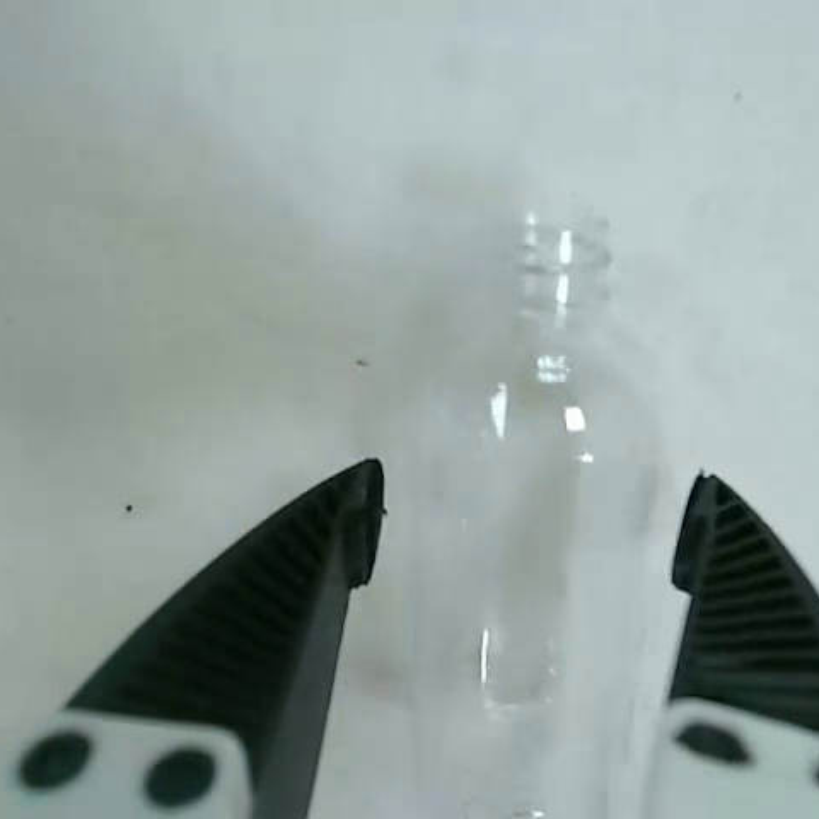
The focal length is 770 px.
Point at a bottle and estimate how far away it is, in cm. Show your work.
Location: (526, 584)
Edge pixels: (421, 513), (644, 522)
Size in the image = sqrt((644 - 421)^2 + (522 - 513)^2) = 223 px
Physical size ≈ 4.6 cm
Distance = focal length * physical size / size in the image = 770 * 4.6 / 223 = 15.9 cm
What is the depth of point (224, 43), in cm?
13.4
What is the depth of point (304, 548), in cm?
11.3
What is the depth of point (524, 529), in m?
0.16
